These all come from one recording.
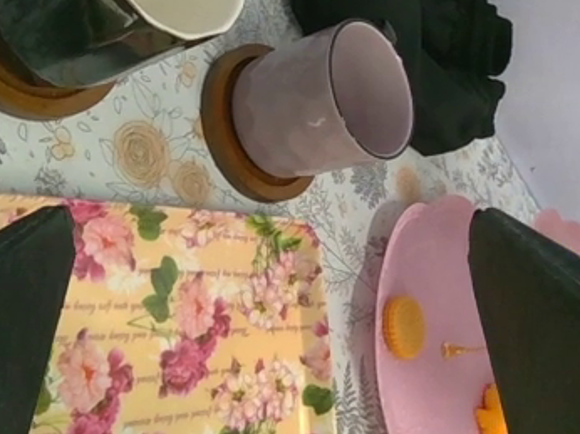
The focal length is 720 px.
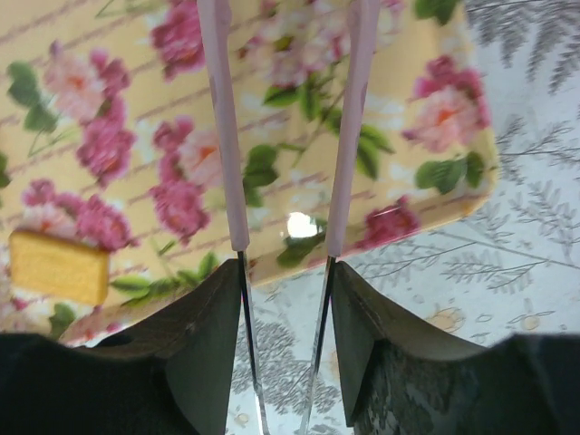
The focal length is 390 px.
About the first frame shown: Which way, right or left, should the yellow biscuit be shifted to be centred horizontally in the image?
left
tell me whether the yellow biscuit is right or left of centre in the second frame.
left
